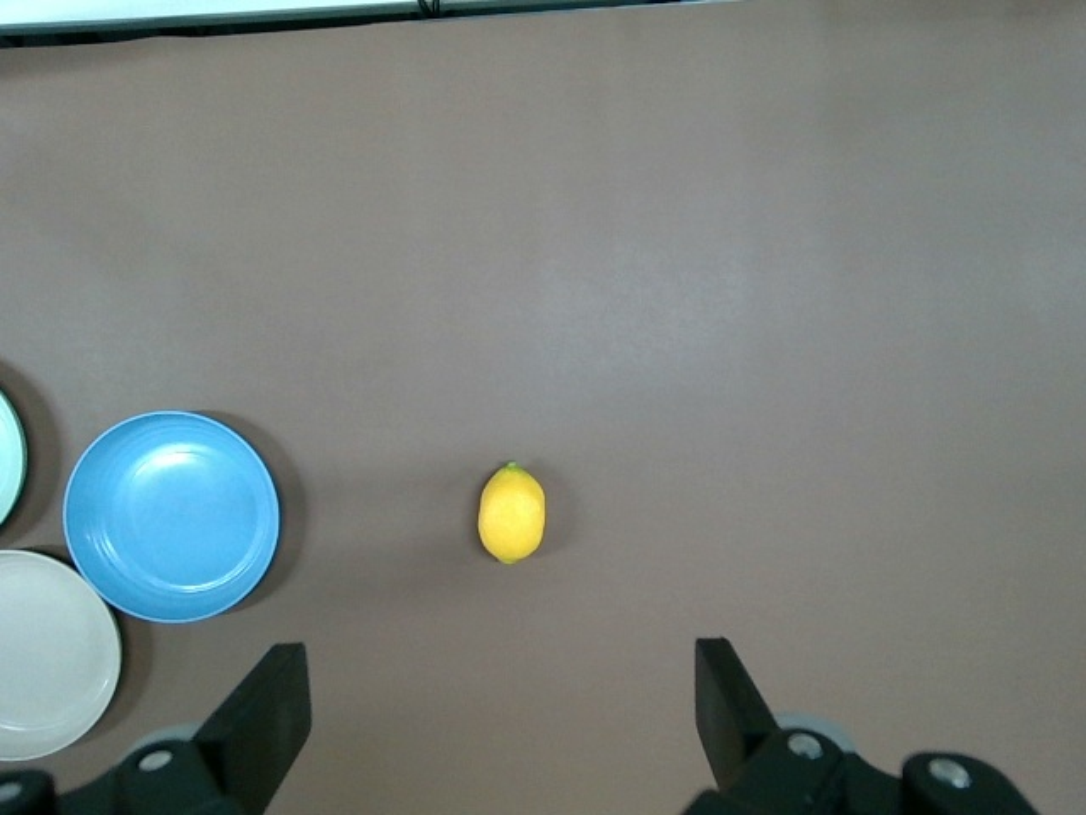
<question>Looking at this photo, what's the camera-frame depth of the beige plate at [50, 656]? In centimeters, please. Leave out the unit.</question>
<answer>62.3</answer>
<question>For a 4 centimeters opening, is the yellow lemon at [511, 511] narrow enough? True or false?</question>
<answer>false</answer>
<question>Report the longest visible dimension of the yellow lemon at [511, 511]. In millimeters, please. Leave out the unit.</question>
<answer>91</answer>
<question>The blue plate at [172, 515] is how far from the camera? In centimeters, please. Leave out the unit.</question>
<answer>62.2</answer>
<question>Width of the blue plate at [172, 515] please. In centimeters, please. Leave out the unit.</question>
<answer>20.0</answer>
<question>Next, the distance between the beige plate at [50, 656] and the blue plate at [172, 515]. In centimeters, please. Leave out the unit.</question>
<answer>17.9</answer>
